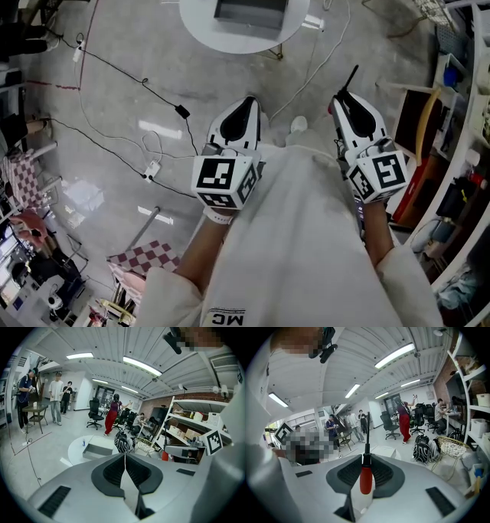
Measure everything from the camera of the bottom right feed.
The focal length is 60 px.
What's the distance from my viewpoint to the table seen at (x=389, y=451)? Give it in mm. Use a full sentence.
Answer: From where the picture was taken, the table seen at (x=389, y=451) is about 508 mm away.
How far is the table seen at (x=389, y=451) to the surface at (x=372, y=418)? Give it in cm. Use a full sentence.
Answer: The table seen at (x=389, y=451) and the surface at (x=372, y=418) are 396 cm apart.
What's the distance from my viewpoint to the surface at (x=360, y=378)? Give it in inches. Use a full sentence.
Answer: The distance from the camera to the surface at (x=360, y=378) is 78 in.
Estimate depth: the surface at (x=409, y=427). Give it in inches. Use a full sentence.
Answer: Looking through the camera, the surface at (x=409, y=427) is about 58 in away.
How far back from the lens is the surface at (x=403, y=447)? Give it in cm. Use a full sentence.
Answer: From the lens, the surface at (x=403, y=447) is about 145 cm away.
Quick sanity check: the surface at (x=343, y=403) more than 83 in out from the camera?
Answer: yes
